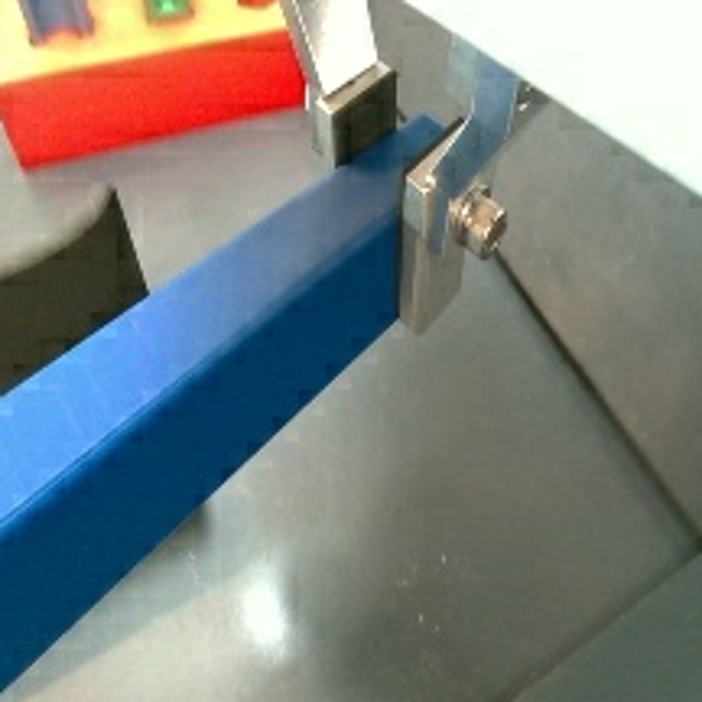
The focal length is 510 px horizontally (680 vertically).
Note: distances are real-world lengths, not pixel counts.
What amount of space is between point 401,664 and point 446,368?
124 millimetres

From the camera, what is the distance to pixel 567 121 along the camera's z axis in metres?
0.300

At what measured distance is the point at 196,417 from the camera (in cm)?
10.2

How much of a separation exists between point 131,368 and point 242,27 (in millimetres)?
331

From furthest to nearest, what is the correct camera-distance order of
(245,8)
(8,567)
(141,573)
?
1. (245,8)
2. (141,573)
3. (8,567)

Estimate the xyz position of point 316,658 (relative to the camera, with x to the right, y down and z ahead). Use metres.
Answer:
(-0.014, 0.098, 0.214)

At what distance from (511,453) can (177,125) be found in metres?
0.304

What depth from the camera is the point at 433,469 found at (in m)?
0.257

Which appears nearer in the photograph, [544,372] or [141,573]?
[141,573]

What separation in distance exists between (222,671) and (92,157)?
0.302 metres

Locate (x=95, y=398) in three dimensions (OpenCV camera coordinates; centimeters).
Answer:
(-4.8, 0.7, 9.6)

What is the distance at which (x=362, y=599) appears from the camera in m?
0.226

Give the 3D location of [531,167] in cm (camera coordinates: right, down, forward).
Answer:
(11.3, -8.6, 31.4)

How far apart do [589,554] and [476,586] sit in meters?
0.057

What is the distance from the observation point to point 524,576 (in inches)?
9.05

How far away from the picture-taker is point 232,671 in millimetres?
212

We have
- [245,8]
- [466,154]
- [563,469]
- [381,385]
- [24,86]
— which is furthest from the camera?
[245,8]

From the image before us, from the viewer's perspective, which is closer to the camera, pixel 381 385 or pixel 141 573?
pixel 141 573

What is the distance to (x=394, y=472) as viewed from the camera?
0.256 metres

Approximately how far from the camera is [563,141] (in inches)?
11.82

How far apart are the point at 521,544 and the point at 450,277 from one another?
14.5cm

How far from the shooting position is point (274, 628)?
0.721 feet

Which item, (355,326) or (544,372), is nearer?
(355,326)
